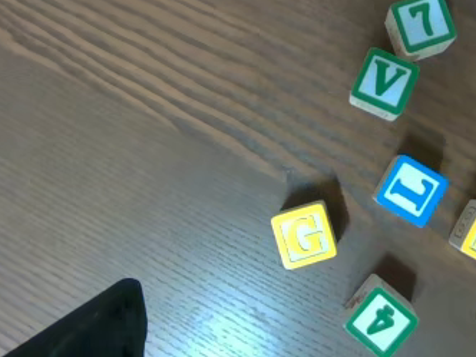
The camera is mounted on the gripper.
(1) Which way should the camera pan to bring the green-lettered cube at x=383, y=86 to the middle of the frame: right or left?
(A) left
(B) right
Solution: B
(2) Reading the photo row by row from the bottom, which of the yellow-faced cube at x=303, y=234 or the green-lettered cube at x=383, y=86 would you reach first?
(A) the yellow-faced cube
(B) the green-lettered cube
Solution: A
(3) Of the right or left border of the picture, which does the green-lettered cube at x=383, y=86 sit away from?
(A) right
(B) left
Solution: B
